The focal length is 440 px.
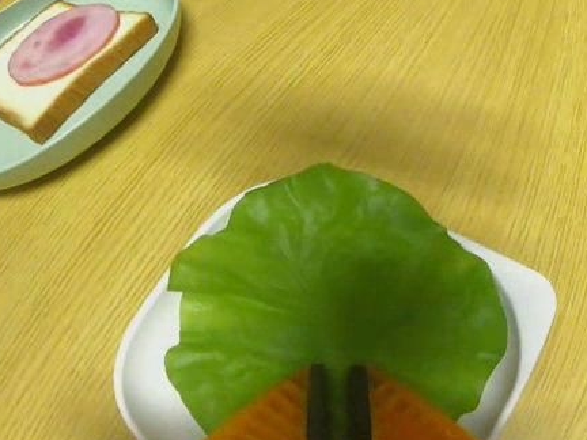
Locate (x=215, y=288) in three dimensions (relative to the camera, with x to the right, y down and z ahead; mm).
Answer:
(-29, 29, 159)

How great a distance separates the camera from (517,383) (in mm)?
134

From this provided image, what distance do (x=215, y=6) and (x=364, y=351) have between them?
28.1 centimetres

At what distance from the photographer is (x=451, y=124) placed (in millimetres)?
212

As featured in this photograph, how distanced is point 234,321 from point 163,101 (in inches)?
6.16

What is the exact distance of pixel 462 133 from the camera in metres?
0.208

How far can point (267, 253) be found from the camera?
0.163 metres

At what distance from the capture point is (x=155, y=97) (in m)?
0.243

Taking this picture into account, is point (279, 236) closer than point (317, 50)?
Yes

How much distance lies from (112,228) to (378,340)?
0.136m

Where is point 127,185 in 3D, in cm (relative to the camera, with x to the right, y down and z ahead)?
(-8.5, -1.9, 21.4)

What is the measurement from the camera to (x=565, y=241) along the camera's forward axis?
17.3 centimetres

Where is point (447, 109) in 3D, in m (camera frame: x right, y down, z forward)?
(0.080, -0.066, 0.216)

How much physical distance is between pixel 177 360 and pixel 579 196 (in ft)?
0.640

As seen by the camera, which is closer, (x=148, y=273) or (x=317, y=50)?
(x=148, y=273)

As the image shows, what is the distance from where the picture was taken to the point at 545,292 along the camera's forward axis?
0.510 ft

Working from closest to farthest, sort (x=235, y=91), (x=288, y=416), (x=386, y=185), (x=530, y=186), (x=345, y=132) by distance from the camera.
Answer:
(x=288, y=416)
(x=386, y=185)
(x=530, y=186)
(x=345, y=132)
(x=235, y=91)

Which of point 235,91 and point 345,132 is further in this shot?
point 235,91

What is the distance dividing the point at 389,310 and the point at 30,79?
24.3 cm

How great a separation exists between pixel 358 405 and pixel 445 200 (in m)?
0.115

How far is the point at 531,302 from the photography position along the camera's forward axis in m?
0.152

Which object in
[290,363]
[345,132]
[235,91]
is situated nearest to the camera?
[290,363]

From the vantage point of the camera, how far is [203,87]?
24.3cm
